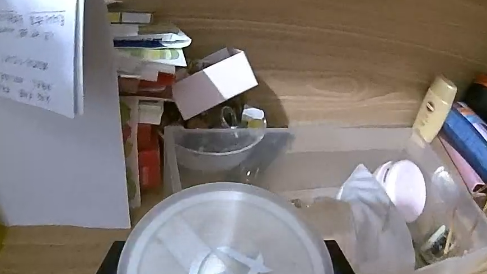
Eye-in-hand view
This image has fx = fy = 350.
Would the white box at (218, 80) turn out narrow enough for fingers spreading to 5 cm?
Yes
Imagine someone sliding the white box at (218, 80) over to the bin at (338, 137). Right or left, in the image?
Right
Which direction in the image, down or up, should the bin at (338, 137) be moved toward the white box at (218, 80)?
Up
